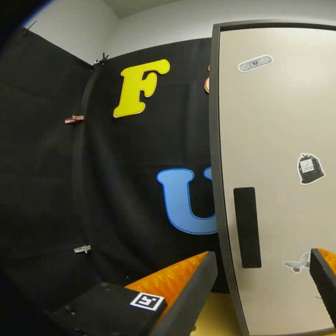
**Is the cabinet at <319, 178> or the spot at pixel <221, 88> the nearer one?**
cabinet at <319, 178>

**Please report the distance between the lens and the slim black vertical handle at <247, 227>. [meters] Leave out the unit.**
0.270

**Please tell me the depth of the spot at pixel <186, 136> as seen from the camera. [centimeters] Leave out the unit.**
79.1

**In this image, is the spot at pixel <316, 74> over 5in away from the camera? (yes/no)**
yes

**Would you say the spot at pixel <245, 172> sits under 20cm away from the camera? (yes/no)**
no

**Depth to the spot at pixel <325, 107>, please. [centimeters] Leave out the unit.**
21.7

